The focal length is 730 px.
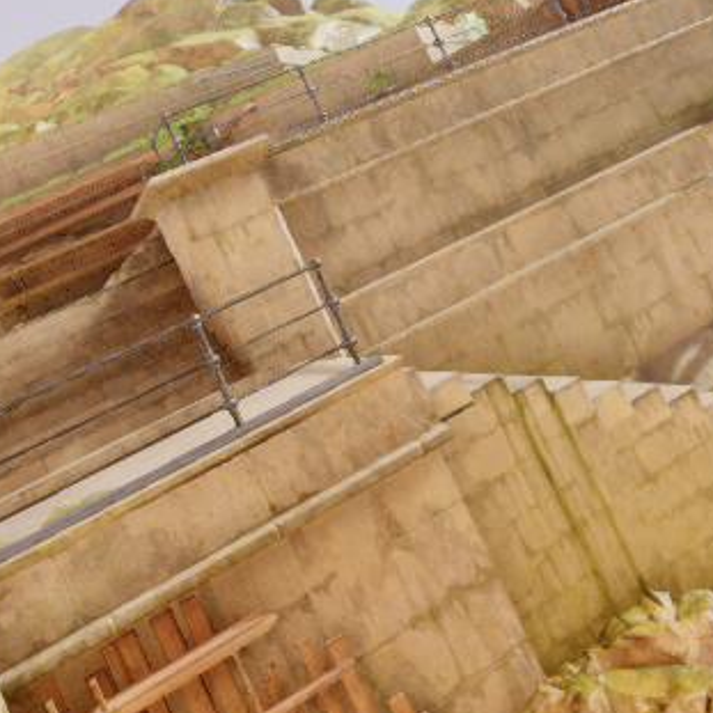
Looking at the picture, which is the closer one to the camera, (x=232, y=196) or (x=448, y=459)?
(x=448, y=459)

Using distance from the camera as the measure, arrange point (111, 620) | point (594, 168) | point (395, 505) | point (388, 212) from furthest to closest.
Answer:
point (594, 168), point (388, 212), point (395, 505), point (111, 620)

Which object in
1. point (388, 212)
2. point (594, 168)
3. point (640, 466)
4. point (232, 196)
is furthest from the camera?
point (594, 168)

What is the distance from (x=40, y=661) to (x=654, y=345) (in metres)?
8.71

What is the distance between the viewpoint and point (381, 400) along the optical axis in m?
6.31

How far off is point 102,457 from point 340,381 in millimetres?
2894

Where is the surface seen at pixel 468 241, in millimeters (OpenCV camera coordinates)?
(1405, -1546, 9798)

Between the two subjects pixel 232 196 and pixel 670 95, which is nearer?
pixel 232 196

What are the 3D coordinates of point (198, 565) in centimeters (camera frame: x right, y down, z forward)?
(-120, 150, 563)

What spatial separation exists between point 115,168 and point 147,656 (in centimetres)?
1192

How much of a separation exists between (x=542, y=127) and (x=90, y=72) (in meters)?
22.7

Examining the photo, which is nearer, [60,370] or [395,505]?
[395,505]

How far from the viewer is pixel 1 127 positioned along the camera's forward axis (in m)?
25.6

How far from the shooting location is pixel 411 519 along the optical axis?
6381 millimetres

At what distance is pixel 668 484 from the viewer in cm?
745

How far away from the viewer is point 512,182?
34.0ft

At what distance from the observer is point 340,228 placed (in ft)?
30.7

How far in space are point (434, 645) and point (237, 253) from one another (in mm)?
4235

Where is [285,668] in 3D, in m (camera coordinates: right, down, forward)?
(-0.59, 2.27, 5.94)

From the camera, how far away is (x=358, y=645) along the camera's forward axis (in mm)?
6176

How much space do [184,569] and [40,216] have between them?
41.3 feet

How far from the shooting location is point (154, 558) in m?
5.56

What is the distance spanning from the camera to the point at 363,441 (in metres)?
6.24
